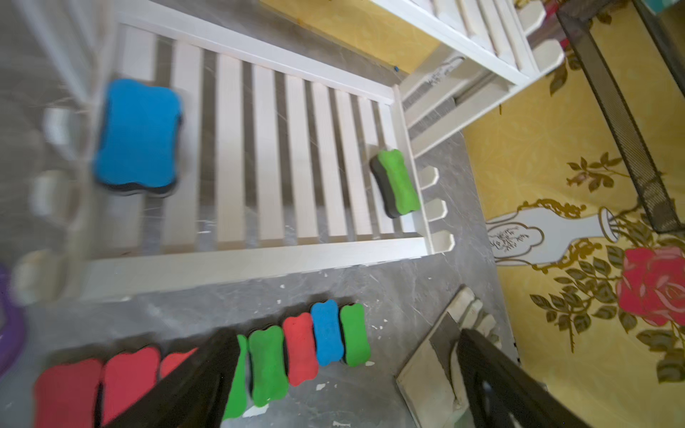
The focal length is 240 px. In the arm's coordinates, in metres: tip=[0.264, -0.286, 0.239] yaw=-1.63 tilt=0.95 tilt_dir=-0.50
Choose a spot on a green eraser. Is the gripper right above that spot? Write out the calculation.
Green eraser: pixel (396, 183)
Going straight down, the gripper lands at: (243, 316)
Offset right in the image ≈ 0.112 m
Offset up in the image ≈ 0.126 m
Image right, in the arm's axes = (cos(yaw), sin(yaw)) = (cos(-1.63), sin(-1.63)) = (-0.059, -0.998)
Image up, in the arm's axes = (-sin(yaw), cos(yaw)) = (0.998, -0.059)
Move = offset right * image right + offset up * image up = 0.112 * (-0.059, -0.998) + 0.126 * (0.998, -0.059) = (0.119, -0.119) m
New position = tip + move = (0.264, -0.286) + (0.119, -0.119) = (0.383, -0.405) m
Length of the move = sqrt(0.119^2 + (-0.119)^2) = 0.168 m
Lined up (within 0.02 m)? 0.168 >= 0.02, so no
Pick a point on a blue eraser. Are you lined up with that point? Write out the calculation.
Blue eraser: pixel (137, 137)
Going straight down, the gripper lands at: (243, 316)
Offset right in the image ≈ -0.102 m
Offset up in the image ≈ 0.105 m
Image right, in the arm's axes = (cos(yaw), sin(yaw)) = (cos(-1.63), sin(-1.63)) = (-0.059, -0.998)
Image up, in the arm's axes = (-sin(yaw), cos(yaw)) = (0.998, -0.059)
Move = offset right * image right + offset up * image up = -0.102 * (-0.059, -0.998) + 0.105 * (0.998, -0.059) = (0.111, 0.096) m
New position = tip + move = (0.264, -0.286) + (0.111, 0.096) = (0.375, -0.190) m
Length of the move = sqrt(0.111^2 + 0.096^2) = 0.147 m
Lined up (within 0.02 m)? 0.147 >= 0.02, so no
